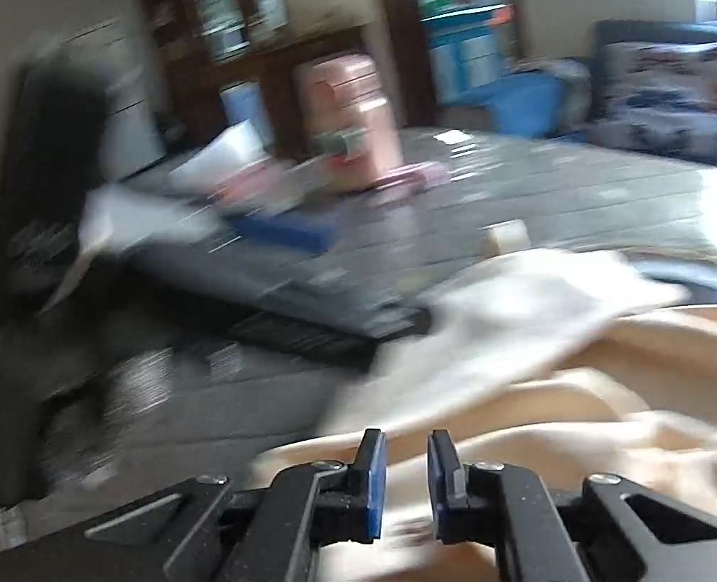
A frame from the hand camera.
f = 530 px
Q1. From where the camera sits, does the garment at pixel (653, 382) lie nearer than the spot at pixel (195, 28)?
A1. Yes

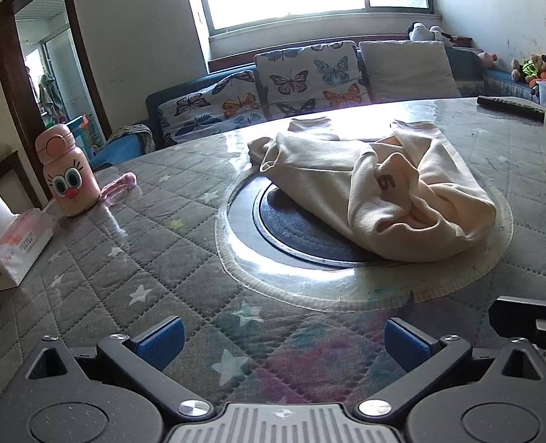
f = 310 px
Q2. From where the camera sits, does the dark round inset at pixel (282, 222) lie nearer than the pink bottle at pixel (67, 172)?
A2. Yes

